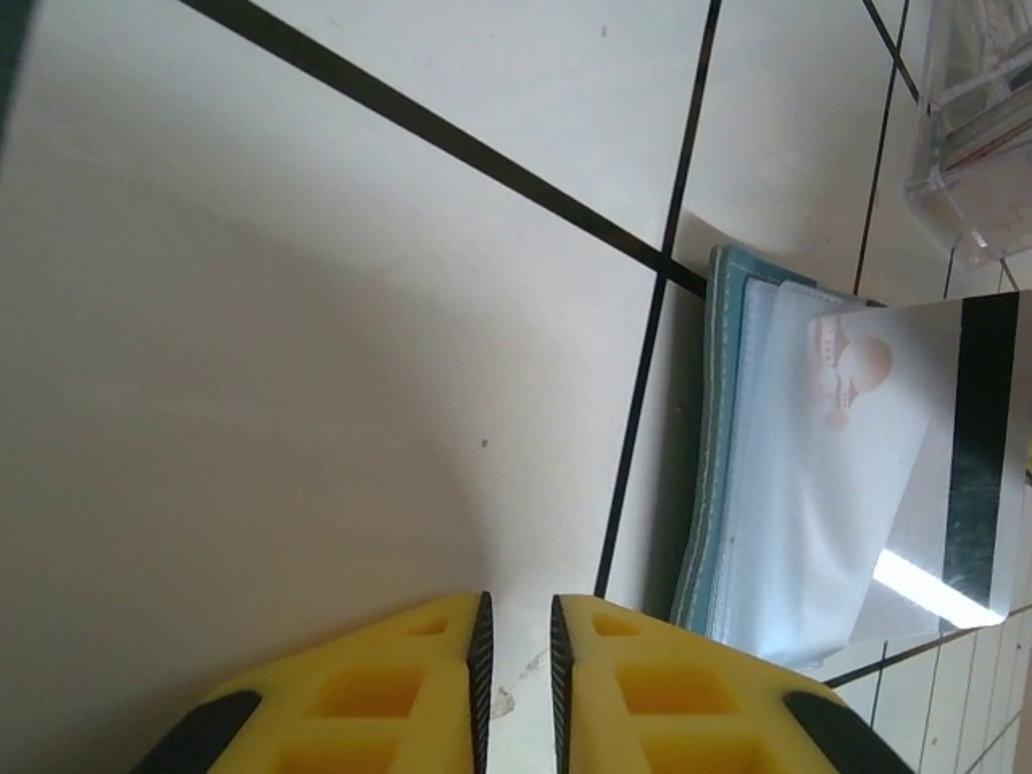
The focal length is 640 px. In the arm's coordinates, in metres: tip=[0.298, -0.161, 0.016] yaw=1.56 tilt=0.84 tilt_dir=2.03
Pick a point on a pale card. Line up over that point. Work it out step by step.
Pale card: at (871, 486)
Spot straight below the gripper: (488, 607)
Gap right in the picture ≈ 0.096 m
Gap up in the picture ≈ 0.006 m
Picture right, in the arm's axes = (cos(yaw), sin(yaw)) = (cos(1.56), sin(1.56)) = (0.011, 1.000)
Picture up, in the arm's axes = (-sin(yaw), cos(yaw)) = (-1.000, 0.011)
Move = gap right * picture right + gap up * picture up = 0.096 * (0.011, 1.000) + 0.006 * (-1.000, 0.011) = (-0.005, 0.096) m
Target = tip + move = (0.298, -0.161) + (-0.005, 0.096) = (0.293, -0.065) m
Length of the move = sqrt((-0.005)^2 + 0.096^2) = 0.096 m
Lined up before the move (within 0.02 m)? 0.096 >= 0.02, so no
